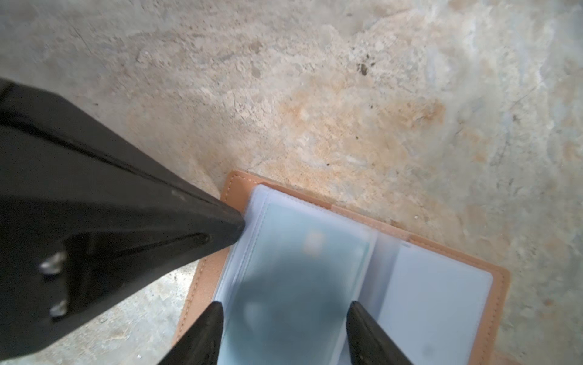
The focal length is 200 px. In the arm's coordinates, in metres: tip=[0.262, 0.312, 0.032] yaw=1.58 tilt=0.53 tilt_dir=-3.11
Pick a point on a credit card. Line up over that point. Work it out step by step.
Credit card: pixel (303, 252)
Where the gripper would land: (278, 307)
Offset right in the image ≈ 0.012 m
Offset up in the image ≈ 0.024 m
Image right, in the arm's axes = (cos(yaw), sin(yaw)) = (cos(1.58), sin(1.58)) = (-0.009, 1.000)
Image up, in the arm's axes = (-sin(yaw), cos(yaw)) = (-1.000, -0.009)
Move = offset right · image right + offset up · image up = 0.012 · (-0.009, 1.000) + 0.024 · (-1.000, -0.009) = (-0.024, 0.012) m
Target = tip + move = (0.262, 0.312) + (-0.024, 0.012) = (0.238, 0.324) m
Length of the move = √((-0.024)² + 0.012²) = 0.027 m
Lined up to begin with (within 0.02 m)? 0.027 ≥ 0.02, so no
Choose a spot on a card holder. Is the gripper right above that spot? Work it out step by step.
Card holder: pixel (501, 284)
Where the gripper would land: (278, 307)
Offset right in the image ≈ 0.120 m
Offset up in the image ≈ 0.007 m
Image right, in the arm's axes = (cos(yaw), sin(yaw)) = (cos(1.58), sin(1.58)) = (-0.009, 1.000)
Image up, in the arm's axes = (-sin(yaw), cos(yaw)) = (-1.000, -0.009)
Move = offset right · image right + offset up · image up = 0.120 · (-0.009, 1.000) + 0.007 · (-1.000, -0.009) = (-0.008, 0.120) m
Target = tip + move = (0.262, 0.312) + (-0.008, 0.120) = (0.254, 0.432) m
Length of the move = √((-0.008)² + 0.120²) = 0.120 m
Lined up (within 0.02 m)? 0.120 ≥ 0.02, so no
